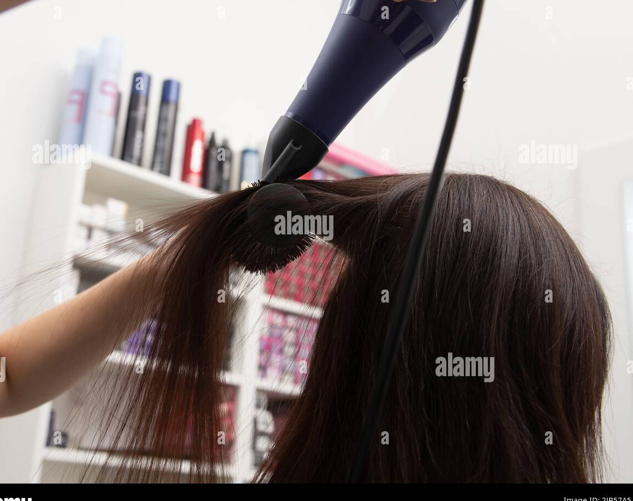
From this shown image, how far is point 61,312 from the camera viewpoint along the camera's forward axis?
2.17 ft

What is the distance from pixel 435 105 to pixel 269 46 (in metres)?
0.62

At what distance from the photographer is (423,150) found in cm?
231

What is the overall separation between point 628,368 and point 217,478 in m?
1.36

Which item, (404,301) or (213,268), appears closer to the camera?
(404,301)

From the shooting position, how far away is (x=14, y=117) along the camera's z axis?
1.65m

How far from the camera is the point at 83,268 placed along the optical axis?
1331mm

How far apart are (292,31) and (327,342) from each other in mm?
2053

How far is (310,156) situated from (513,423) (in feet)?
0.83

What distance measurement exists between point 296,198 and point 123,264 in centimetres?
29

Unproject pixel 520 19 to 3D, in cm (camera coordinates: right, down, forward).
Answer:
(64, -73, 207)

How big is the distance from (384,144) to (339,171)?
44 cm

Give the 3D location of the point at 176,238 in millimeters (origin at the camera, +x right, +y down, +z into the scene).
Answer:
(-125, -11, 580)

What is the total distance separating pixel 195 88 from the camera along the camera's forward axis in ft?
6.72

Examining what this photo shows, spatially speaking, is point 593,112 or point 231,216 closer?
point 231,216

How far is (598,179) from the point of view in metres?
1.79

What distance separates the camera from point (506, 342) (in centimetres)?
49

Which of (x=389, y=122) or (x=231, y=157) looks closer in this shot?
(x=231, y=157)

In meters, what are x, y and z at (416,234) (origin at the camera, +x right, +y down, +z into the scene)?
(0.05, -0.01, 0.33)

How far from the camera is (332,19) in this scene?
8.12ft

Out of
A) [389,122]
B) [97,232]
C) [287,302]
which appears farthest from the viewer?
[389,122]

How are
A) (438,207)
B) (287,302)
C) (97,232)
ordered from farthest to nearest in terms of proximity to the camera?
(97,232) → (287,302) → (438,207)

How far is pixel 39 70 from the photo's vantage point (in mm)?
1718
